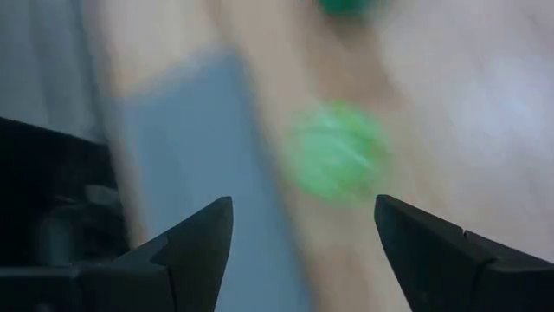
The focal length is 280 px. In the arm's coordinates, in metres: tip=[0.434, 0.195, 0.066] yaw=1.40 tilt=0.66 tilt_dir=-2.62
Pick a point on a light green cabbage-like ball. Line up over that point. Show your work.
Light green cabbage-like ball: at (337, 152)
Spot straight below the gripper: (347, 201)
Error right in the picture ≈ 0.000 m
Error up in the picture ≈ 0.027 m
Picture right, in the arm's axes = (cos(yaw), sin(yaw)) = (cos(1.40), sin(1.40)) = (0.170, 0.985)
Picture up, in the arm's axes = (-sin(yaw), cos(yaw)) = (-0.985, 0.170)
Move = error right × picture right + error up × picture up = 0.000 × (0.170, 0.985) + 0.027 × (-0.985, 0.170) = (-0.027, 0.005) m
Goal = tip + move = (0.434, 0.195) + (-0.027, 0.005) = (0.407, 0.200) m
Distance to move = √((-0.027)² + 0.005²) = 0.027 m
Lined up to begin with (within 0.02 m)? 0.027 ≥ 0.02, so no
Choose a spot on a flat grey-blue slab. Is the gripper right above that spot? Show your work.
Flat grey-blue slab: at (181, 173)
Spot straight below the gripper: (347, 201)
Error right in the picture ≈ -0.120 m
Error up in the picture ≈ 0.019 m
Picture right, in the arm's axes = (cos(yaw), sin(yaw)) = (cos(1.40), sin(1.40)) = (0.170, 0.985)
Picture up, in the arm's axes = (-sin(yaw), cos(yaw)) = (-0.985, 0.170)
Move = error right × picture right + error up × picture up = -0.120 × (0.170, 0.985) + 0.019 × (-0.985, 0.170) = (-0.039, -0.115) m
Goal = tip + move = (0.434, 0.195) + (-0.039, -0.115) = (0.395, 0.080) m
Distance to move = √((-0.039)² + (-0.115)²) = 0.121 m
Lined up (within 0.02 m)? 0.121 ≥ 0.02, so no
